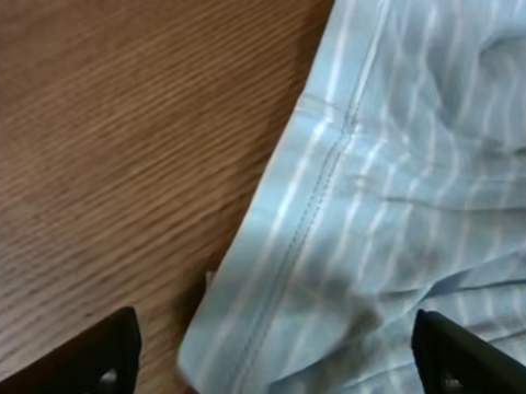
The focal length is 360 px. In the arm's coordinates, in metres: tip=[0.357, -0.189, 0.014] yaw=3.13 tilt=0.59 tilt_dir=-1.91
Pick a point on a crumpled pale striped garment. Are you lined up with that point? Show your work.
Crumpled pale striped garment: pixel (453, 164)
Spot straight below the gripper: (268, 308)
Error right in the picture ≈ 0.072 m
Error up in the picture ≈ 0.053 m
Picture right, in the arm's axes = (cos(yaw), sin(yaw)) = (cos(3.13), sin(3.13)) = (-1.000, 0.012)
Picture up, in the arm's axes = (-sin(yaw), cos(yaw)) = (-0.012, -1.000)
Move = error right * picture right + error up * picture up = 0.072 * (-1.000, 0.012) + 0.053 * (-0.012, -1.000) = (-0.073, -0.052) m
Target = tip + move = (0.357, -0.189) + (-0.073, -0.052) = (0.284, -0.241) m
Distance to move = sqrt((-0.073)^2 + (-0.052)^2) = 0.090 m
Lined up (within 0.02 m)? 0.090 >= 0.02, so no
